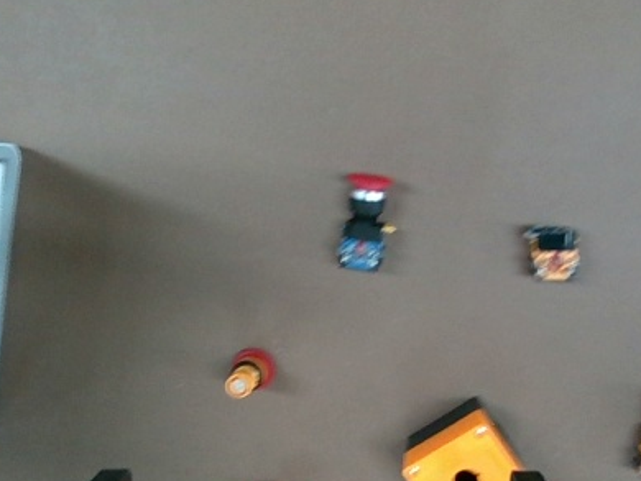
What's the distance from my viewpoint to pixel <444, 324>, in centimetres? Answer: About 54.8 centimetres
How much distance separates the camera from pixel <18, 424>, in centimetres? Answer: About 63.3 centimetres
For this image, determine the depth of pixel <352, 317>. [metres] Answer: About 0.562 metres
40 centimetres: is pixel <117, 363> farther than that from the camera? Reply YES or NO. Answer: YES
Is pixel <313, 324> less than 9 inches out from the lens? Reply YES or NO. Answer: NO
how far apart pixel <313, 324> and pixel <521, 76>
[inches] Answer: About 10.8 inches
